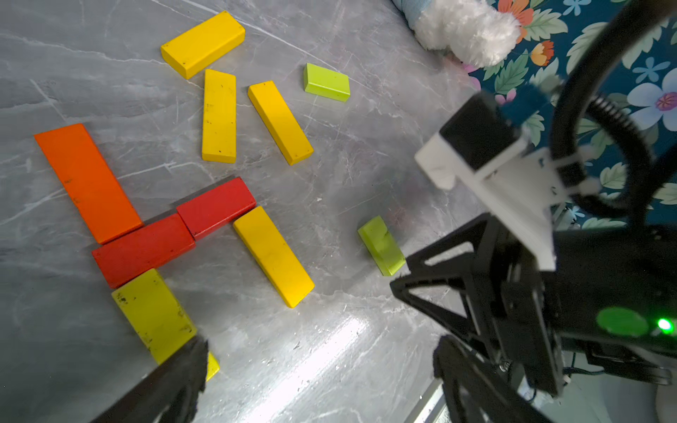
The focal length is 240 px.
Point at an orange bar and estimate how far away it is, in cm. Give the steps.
Pixel: (88, 179)
Opposite edges: (57, 129), (121, 235)
Size in pixels = √((121 − 57)² + (235 − 129)²) = 124 px
Real size ≈ 9.0 cm
Depth = focal length × real size ÷ size in pixels = 240 × 9.0 ÷ 124 = 17.4 cm
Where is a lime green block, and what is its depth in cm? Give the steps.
Pixel: (325, 83)
Opposite edges: (304, 76), (349, 91)
Size in pixels = √((349 − 304)² + (91 − 76)²) = 47 px
Real size ≈ 6.2 cm
Depth = focal length × real size ÷ size in pixels = 240 × 6.2 ÷ 47 = 31.7 cm
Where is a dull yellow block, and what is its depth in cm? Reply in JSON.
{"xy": [191, 51], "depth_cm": 24.1}
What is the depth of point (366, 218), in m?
0.29
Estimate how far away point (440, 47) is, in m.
0.41
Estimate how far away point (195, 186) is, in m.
0.22
